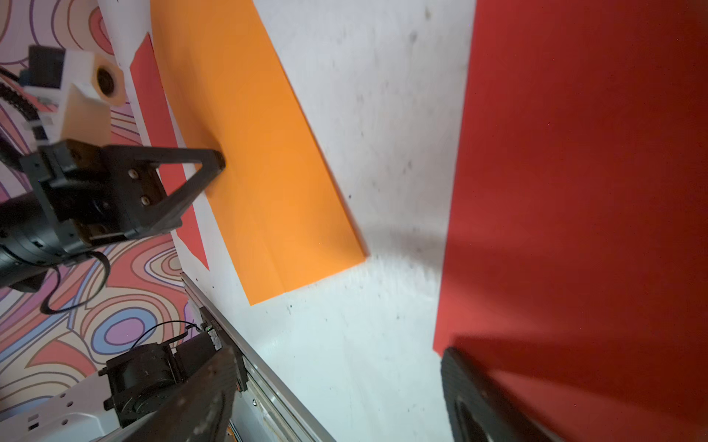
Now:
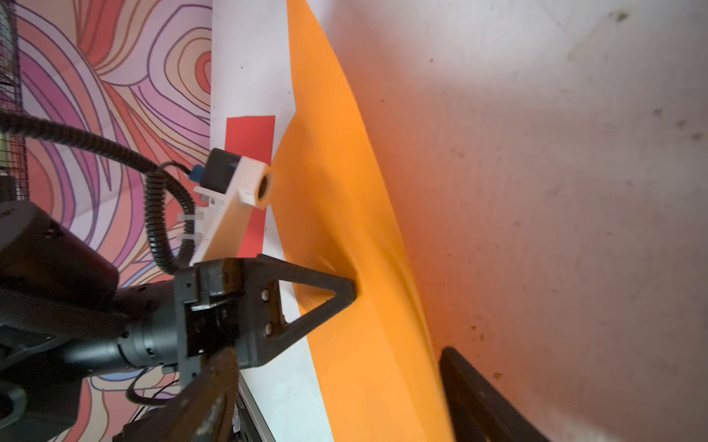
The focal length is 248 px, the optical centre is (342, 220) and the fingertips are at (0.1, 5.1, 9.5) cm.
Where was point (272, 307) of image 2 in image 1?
[145, 183]
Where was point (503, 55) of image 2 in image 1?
out of view
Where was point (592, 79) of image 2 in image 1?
out of view
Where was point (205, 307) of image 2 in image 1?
[65, 183]
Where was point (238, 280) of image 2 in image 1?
[97, 161]
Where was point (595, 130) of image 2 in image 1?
out of view
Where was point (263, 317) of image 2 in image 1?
[136, 192]
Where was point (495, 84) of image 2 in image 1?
out of view
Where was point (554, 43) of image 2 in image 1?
out of view
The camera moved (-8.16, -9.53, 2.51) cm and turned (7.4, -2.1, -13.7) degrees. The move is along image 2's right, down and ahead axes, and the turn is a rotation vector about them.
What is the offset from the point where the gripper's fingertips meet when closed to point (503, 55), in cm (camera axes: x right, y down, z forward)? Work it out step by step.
Match in image 1: out of view, so can't triangulate
Estimated depth ≈ 10.9 cm
Right of the camera ≈ 7.2 cm
Down from the camera ≈ -6.8 cm
Offset = (right, down, depth) − fingertips = (7.2, -6.8, 10.9) − (0.1, 5.1, 9.5) = (7.1, -11.9, 1.4) cm
If I closed now, would that point be between the fingertips? no
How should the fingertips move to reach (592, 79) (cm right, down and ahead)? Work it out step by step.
Match in image 1: out of view, so can't triangulate
Estimated depth ≈ 8.9 cm
Right of the camera ≈ 9.0 cm
Down from the camera ≈ -4.7 cm
Offset = (right, down, depth) − fingertips = (9.0, -4.7, 8.9) − (0.1, 5.1, 9.5) = (8.9, -9.8, -0.6) cm
If I closed now, would that point be between the fingertips? no
